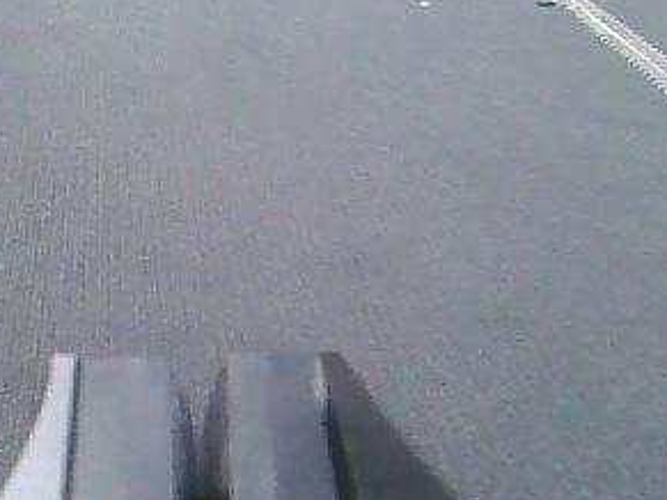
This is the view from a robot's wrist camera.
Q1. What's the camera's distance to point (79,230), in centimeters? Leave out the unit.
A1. 47.9

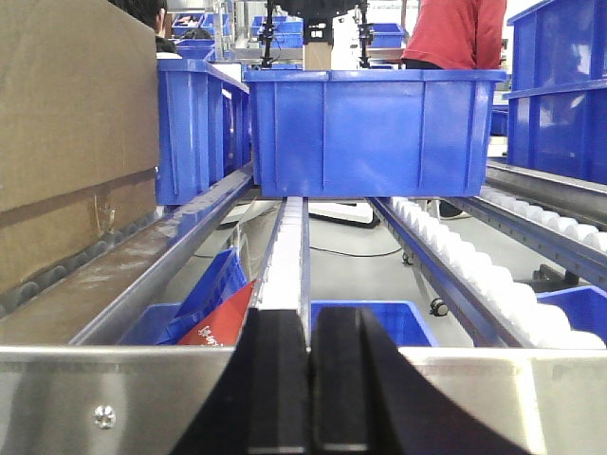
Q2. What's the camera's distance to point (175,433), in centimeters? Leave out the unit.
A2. 16.9

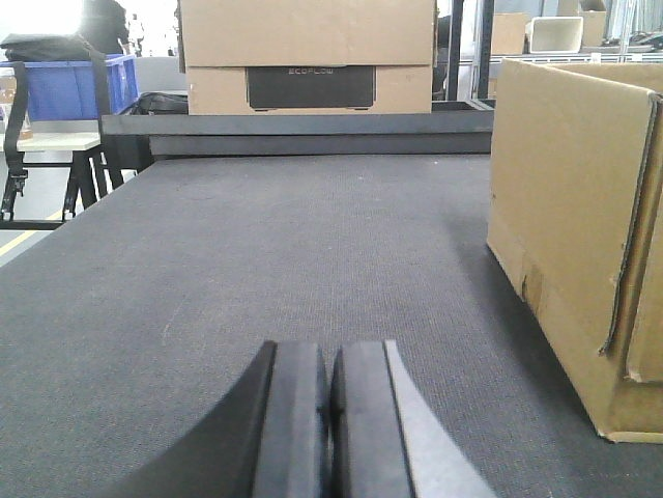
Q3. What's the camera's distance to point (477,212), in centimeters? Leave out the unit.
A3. 68.5

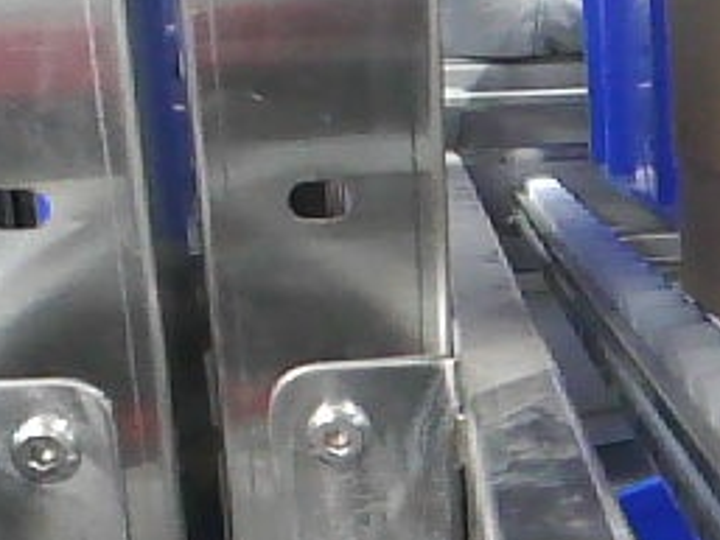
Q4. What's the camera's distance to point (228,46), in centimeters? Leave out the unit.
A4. 24.4

